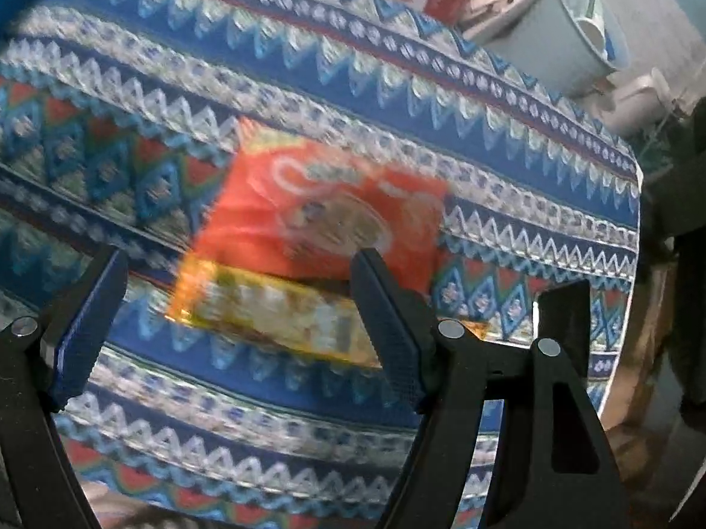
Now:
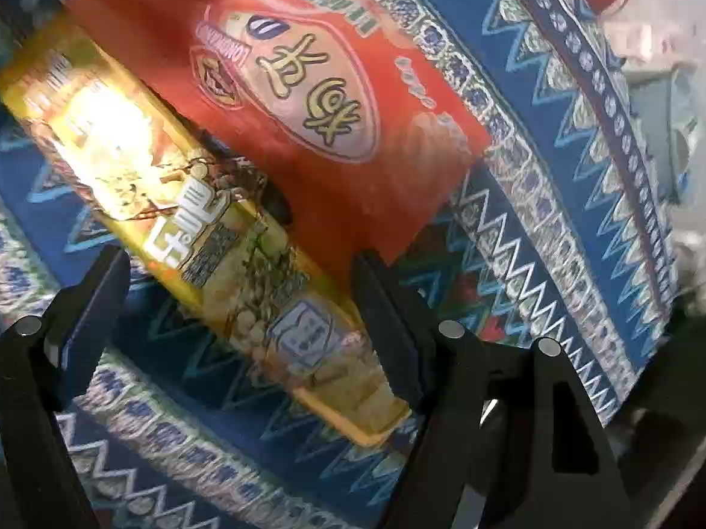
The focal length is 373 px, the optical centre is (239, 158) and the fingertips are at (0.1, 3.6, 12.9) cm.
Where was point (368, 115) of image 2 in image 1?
[381, 224]
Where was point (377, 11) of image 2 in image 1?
[357, 163]
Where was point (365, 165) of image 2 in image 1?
[392, 249]
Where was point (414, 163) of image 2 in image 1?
[413, 229]
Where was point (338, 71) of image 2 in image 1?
[357, 213]
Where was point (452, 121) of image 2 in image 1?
[420, 193]
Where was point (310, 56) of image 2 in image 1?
[341, 215]
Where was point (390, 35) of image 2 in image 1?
[370, 173]
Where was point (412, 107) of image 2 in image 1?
[398, 203]
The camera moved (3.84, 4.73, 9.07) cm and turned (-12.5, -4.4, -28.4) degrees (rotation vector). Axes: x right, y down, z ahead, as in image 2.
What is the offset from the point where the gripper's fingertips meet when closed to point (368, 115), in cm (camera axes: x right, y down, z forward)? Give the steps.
In image 1: (381, 224)
Lens distortion: too large to triangulate
Depth ≈ 11.3 cm
Right of the camera ≈ 4.1 cm
Down from the camera ≈ -1.4 cm
From the fingertips = (right, down, depth) - fingertips = (4.1, -1.4, 11.3) - (0.1, 3.6, 12.9) = (4.0, -5.0, -1.6) cm
Between the fingers? no
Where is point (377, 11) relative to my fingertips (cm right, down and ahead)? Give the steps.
In image 1: (357, 163)
Lens distortion: too large to triangulate
Depth ≈ 11.7 cm
Right of the camera ≈ 4.8 cm
Down from the camera ≈ -5.2 cm
From the fingertips = (right, down, depth) - fingertips = (4.8, -5.2, 11.7) - (0.1, 3.6, 12.9) = (4.7, -8.8, -1.2) cm
Between the fingers? no
